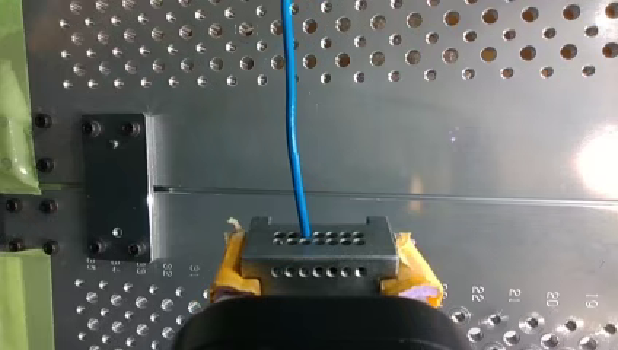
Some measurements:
depth to pixel (526, 239): 25 cm
which nearer the black plate at (115, 187) or the grey perforated connector block at (318, 247): the grey perforated connector block
depth at pixel (497, 270): 25 cm
depth to pixel (248, 38): 27 cm
nearest to cam (pixel (596, 276)|pixel (263, 285)): pixel (263, 285)
